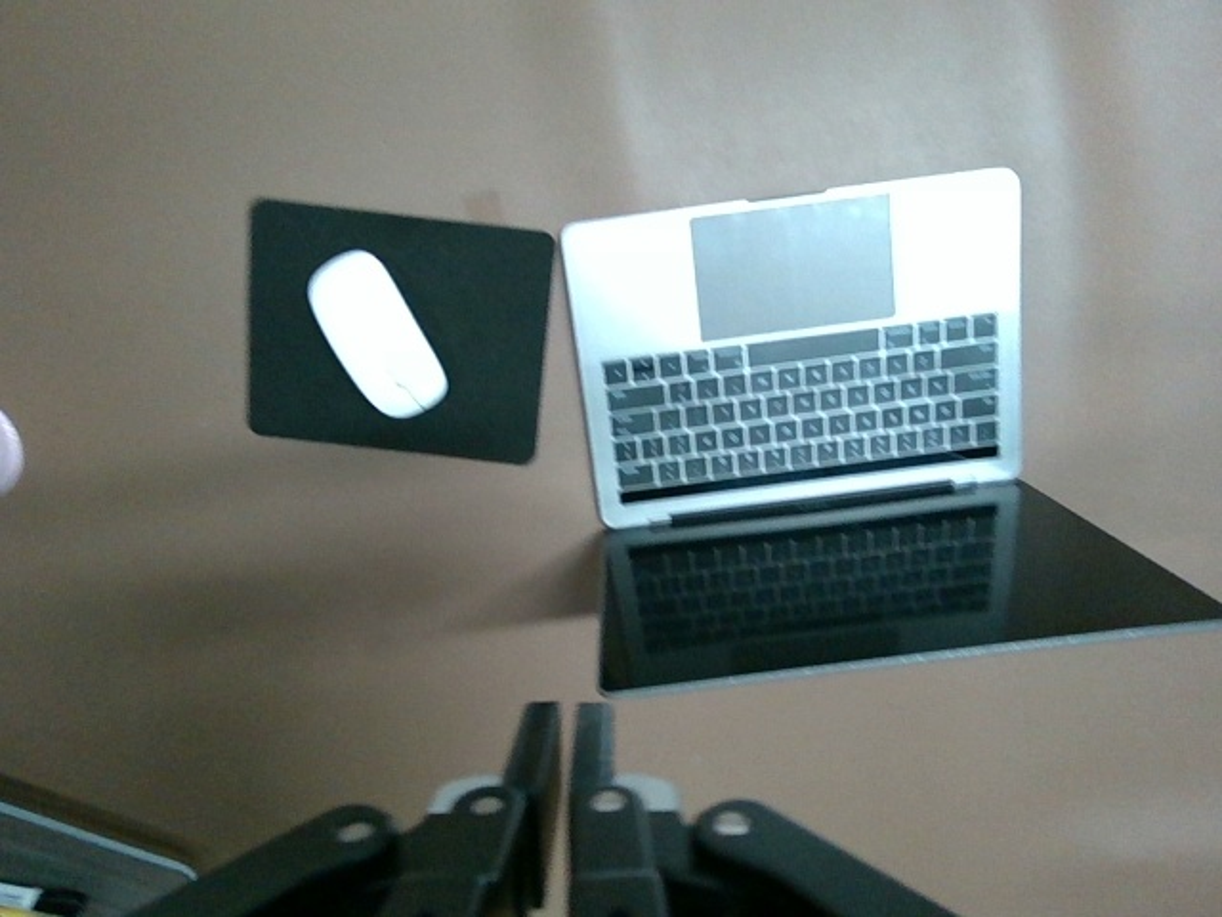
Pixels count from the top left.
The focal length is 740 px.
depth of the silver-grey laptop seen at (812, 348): 51 centimetres
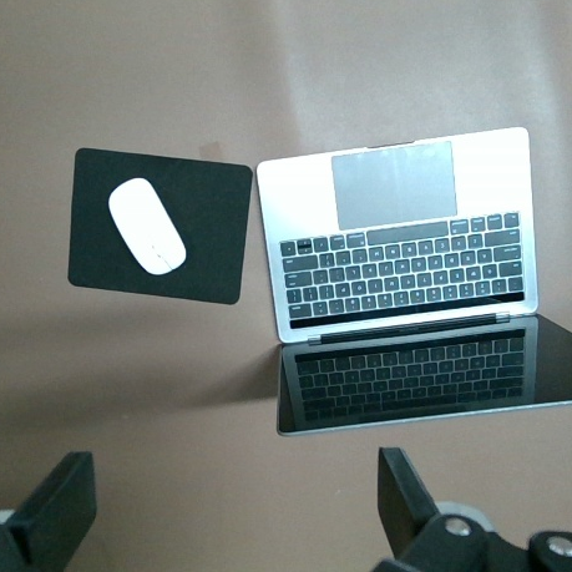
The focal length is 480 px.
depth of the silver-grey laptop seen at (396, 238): 55 centimetres
